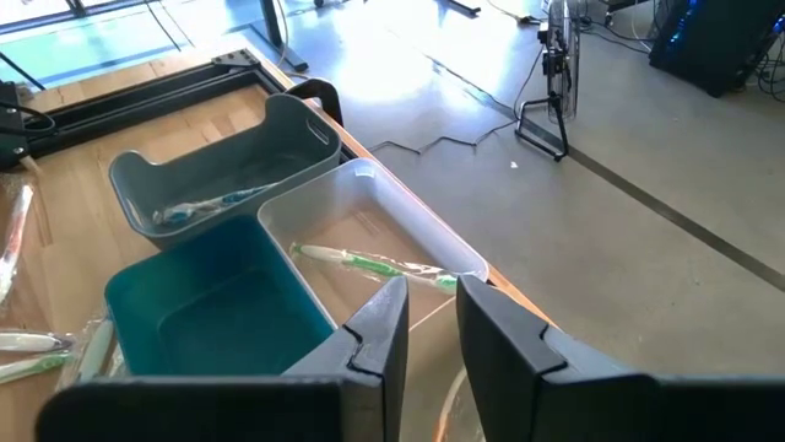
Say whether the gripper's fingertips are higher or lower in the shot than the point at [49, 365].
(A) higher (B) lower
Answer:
(A) higher
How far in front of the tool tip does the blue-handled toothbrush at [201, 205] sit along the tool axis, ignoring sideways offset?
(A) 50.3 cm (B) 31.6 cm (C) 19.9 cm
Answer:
(B) 31.6 cm
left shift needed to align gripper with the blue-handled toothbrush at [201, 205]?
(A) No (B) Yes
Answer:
(B) Yes
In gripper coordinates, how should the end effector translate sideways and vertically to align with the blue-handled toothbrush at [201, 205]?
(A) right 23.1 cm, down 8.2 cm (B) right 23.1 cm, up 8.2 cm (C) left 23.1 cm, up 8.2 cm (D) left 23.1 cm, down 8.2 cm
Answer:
(D) left 23.1 cm, down 8.2 cm
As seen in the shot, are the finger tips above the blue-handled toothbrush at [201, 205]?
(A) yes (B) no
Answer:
(B) no
